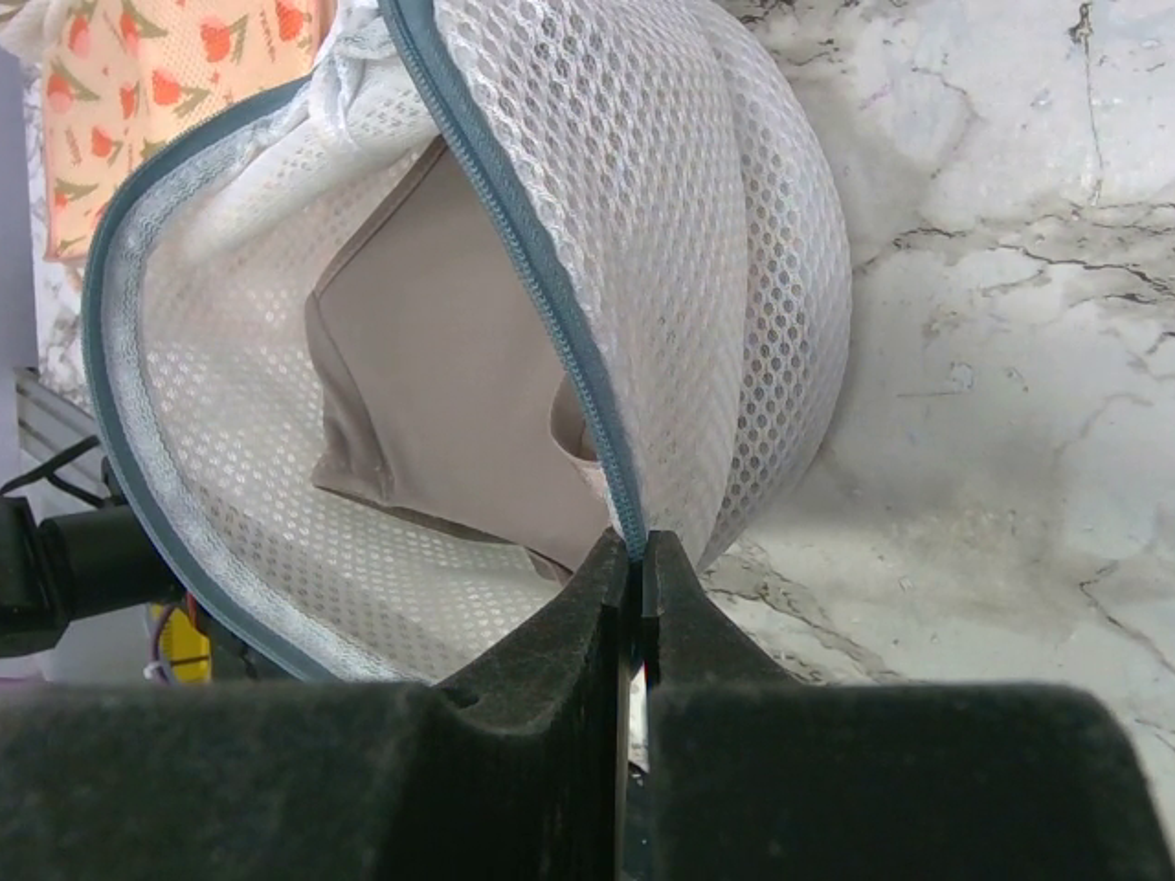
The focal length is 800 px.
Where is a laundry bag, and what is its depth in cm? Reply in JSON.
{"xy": [564, 138], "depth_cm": 11.6}
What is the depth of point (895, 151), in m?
0.207
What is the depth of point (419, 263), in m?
0.212
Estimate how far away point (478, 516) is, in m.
0.211
